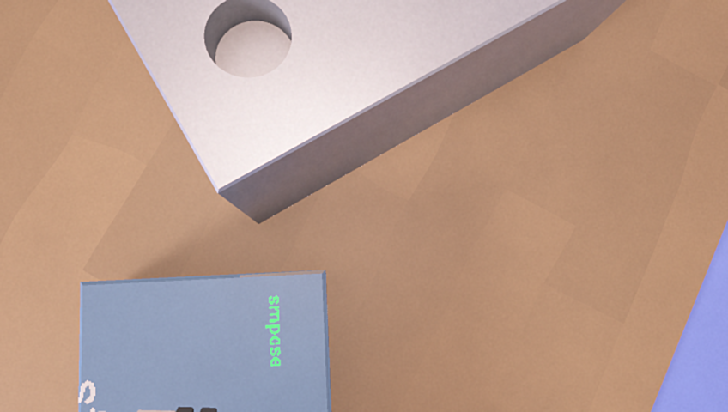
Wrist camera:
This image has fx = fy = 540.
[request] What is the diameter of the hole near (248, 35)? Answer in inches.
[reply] 0.6
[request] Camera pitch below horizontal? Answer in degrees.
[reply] 82
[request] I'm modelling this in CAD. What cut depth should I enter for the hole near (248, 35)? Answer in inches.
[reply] 0.4
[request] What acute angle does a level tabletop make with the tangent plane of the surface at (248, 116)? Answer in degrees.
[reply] 0
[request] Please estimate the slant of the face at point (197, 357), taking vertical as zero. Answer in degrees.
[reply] 90
